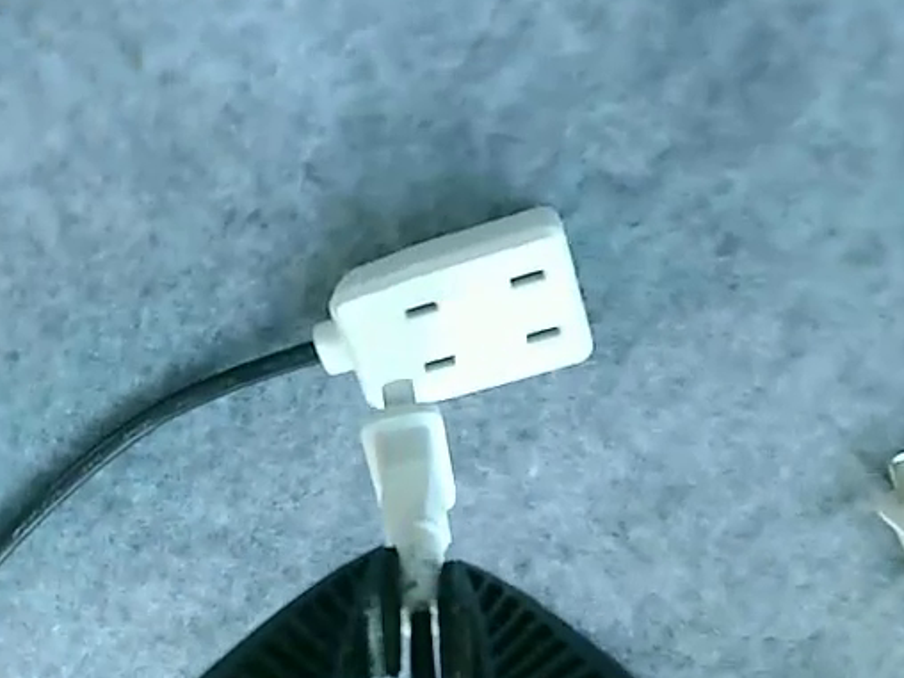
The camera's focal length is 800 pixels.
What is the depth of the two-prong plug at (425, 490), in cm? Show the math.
Physical size ≈ 1.3 cm
Edges: (380, 502), (454, 483)
Size in pixels = √((454 − 380)² + (502 − 483)²) = 76 px
Distance = focal length × physical size / size in pixels = 800 × 1.3 / 76 = 13.7 cm
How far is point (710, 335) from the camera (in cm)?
18.3
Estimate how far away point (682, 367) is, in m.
0.186
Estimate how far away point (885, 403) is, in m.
0.194
